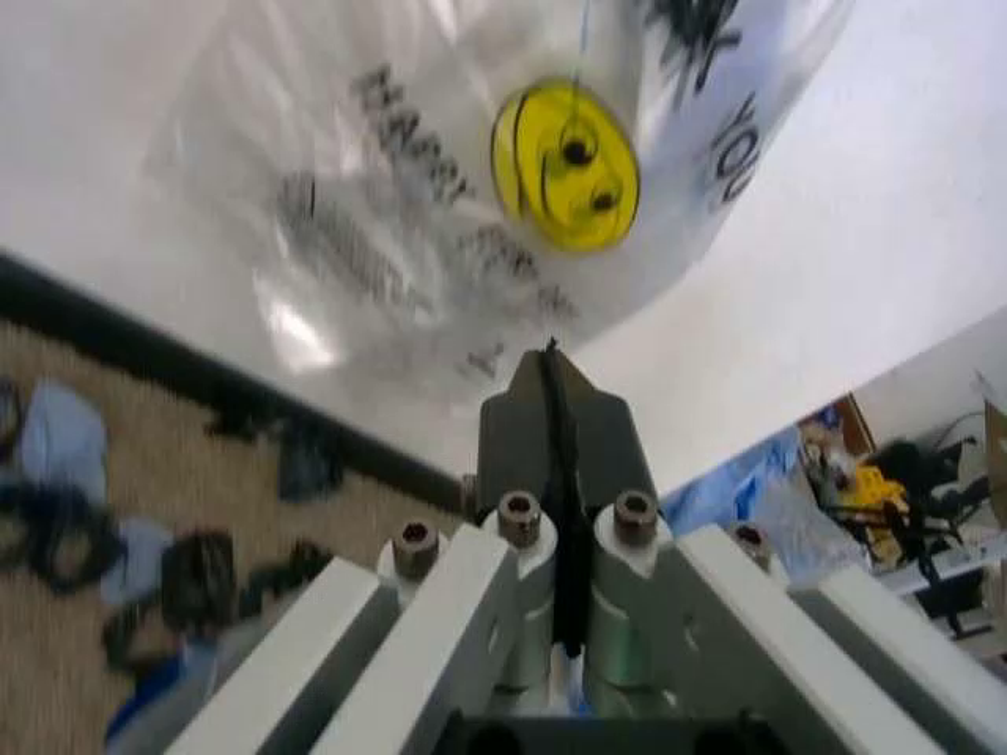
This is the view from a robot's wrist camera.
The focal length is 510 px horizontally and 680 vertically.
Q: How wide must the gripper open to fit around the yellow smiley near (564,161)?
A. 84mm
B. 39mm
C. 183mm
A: A
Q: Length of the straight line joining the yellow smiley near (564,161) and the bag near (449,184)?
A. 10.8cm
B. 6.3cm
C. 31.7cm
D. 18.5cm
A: B
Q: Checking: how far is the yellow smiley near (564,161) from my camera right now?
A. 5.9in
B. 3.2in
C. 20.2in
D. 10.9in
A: D
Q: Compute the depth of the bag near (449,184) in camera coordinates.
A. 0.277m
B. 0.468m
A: A
